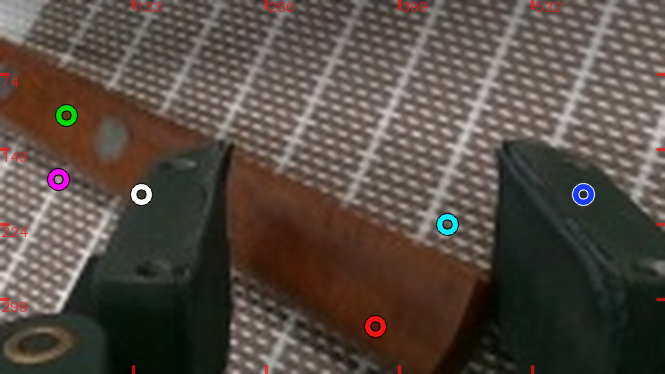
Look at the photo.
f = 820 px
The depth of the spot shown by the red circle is 100mm.
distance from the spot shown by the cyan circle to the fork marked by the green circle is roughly 68mm
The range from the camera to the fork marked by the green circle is 140mm.
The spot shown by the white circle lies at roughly 86mm from the camera.
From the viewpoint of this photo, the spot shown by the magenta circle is 143mm away.
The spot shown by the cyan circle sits 122mm from the camera.
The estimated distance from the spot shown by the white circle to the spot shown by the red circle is 33mm.
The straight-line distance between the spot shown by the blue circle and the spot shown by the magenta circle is 95mm.
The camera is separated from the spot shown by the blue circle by 83mm.
